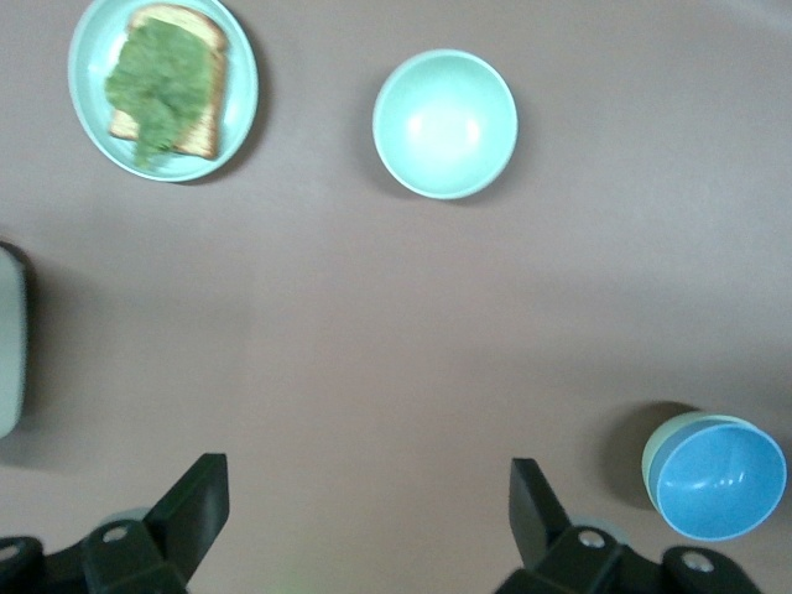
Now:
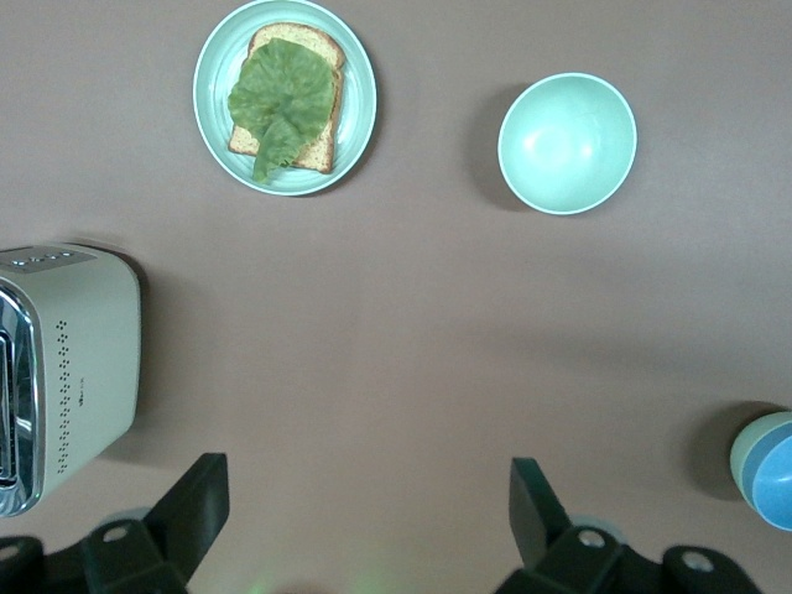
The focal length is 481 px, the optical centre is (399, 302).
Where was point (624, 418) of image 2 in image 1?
[530, 419]
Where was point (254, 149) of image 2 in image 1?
[134, 133]
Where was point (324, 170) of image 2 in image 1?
[207, 155]
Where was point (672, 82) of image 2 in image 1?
[560, 65]
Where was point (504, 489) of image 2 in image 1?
[408, 495]
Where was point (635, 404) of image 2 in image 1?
[541, 403]
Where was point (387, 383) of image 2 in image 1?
[282, 380]
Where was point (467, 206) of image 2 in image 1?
[357, 193]
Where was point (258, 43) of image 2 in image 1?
[136, 25]
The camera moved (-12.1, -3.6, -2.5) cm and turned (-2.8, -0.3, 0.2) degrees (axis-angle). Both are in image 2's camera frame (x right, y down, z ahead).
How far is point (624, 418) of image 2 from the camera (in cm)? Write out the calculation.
Match in image 1: (530, 419)
Lens distortion: small
With the camera's turn undone = (530, 419) rotated by (2.8, 0.3, -0.2) degrees = (532, 394)
Parallax in x = 532 - 624 = -92 px
Pixels from centre = 532 - 399 = 133 px
Depth = (focal length * move right - pixels from centre * move ahead) / parallax = (481 * (-12.1) - 133 * (-2.5)) / (-92) = (-5820.1 - (-332.5)) / (-92) = -5487.6 / (-92) = 59.6 cm
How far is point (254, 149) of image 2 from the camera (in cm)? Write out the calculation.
Match in image 1: (134, 133)
Lens distortion: small
With the camera's turn undone = (134, 133) rotated by (2.8, 0.3, -0.2) degrees = (132, 108)
Parallax in x = 132 - 254 = -122 px
Pixels from centre = 132 - 399 = -267 px
Depth = (focal length * move right - pixels from centre * move ahead) / parallax = (481 * (-12.1) - (-267) * (-2.5)) / (-122) = (-5820.1 - 667.5) / (-122) = -6487.6 / (-122) = 53.2 cm
